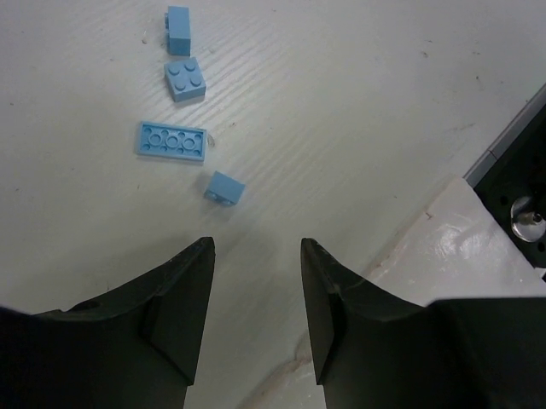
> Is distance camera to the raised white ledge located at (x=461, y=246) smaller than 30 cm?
yes
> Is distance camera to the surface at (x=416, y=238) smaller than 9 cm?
no
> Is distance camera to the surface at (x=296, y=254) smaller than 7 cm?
no
